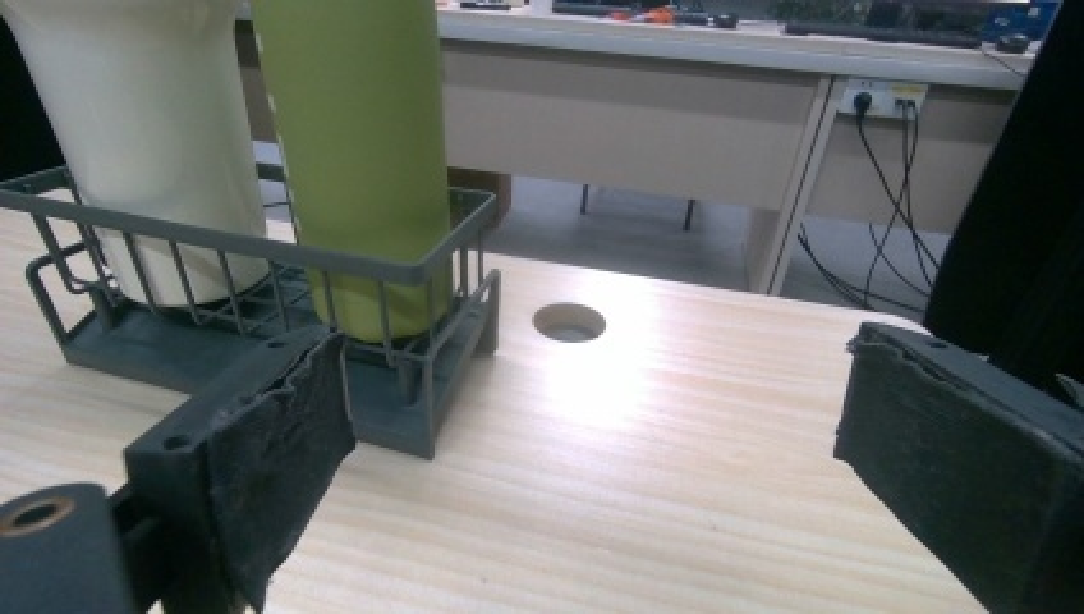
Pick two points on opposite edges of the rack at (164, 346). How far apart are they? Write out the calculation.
Physical span ~ 24.9 cm
Opposite edges: (38, 300), (497, 326)
Apparent span = sqrt((497 - 38)**2 + (326 - 300)**2) = 460 px
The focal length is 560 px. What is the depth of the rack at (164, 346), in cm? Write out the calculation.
Distance from the camera = focal length * physical span / apparent span = 560 * 24.9 / 460 = 30.3 cm
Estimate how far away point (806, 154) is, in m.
1.380
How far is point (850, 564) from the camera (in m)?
0.232
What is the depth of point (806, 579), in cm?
22.5
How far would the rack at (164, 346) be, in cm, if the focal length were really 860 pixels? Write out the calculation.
Distance from the camera = focal length * physical span / apparent span = 860 * 24.9 / 460 = 46.6 cm
